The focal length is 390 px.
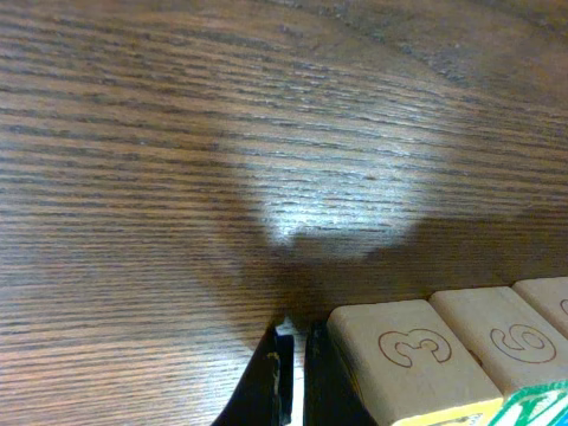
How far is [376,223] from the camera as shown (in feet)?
0.278

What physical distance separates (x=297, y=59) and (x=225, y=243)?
3.6 centimetres

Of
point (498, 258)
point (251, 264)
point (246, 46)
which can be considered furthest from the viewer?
point (498, 258)

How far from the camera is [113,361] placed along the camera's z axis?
0.084 metres

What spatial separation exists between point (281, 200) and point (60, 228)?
3.8cm

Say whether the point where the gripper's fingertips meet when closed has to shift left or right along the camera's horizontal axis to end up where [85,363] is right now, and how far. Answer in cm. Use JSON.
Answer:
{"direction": "left", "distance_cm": 4.2}

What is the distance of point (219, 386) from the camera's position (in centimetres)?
10.1

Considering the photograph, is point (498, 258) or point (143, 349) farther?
point (498, 258)

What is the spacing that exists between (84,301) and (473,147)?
8.5 cm

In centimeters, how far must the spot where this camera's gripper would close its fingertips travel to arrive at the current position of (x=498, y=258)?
6.5

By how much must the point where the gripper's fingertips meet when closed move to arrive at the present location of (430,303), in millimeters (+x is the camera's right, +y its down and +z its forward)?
(41, -9, 10)

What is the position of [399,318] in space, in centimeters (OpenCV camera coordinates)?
(2.9, 2.6, 9.5)

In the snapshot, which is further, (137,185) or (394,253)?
(394,253)

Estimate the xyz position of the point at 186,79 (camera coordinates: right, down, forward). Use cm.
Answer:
(-1.5, -2.0, 5.7)

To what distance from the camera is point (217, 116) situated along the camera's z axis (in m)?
0.061

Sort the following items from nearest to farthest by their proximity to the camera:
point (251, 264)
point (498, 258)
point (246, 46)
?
point (246, 46) < point (251, 264) < point (498, 258)

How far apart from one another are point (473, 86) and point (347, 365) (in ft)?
0.207

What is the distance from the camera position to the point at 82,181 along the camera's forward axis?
6.1 centimetres

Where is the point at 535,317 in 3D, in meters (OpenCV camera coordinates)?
(0.068, 0.028, 0.103)

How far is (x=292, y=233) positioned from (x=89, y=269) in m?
0.039

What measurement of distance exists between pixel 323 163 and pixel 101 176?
1.51 inches

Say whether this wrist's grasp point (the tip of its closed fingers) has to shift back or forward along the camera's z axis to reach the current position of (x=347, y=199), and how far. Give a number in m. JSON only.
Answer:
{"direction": "back", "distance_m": 0.017}

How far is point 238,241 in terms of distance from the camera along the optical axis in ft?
0.251

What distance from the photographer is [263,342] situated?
0.082 meters

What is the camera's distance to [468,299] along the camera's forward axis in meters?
0.104

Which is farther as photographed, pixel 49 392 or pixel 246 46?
pixel 49 392

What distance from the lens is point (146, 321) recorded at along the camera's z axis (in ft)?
0.265
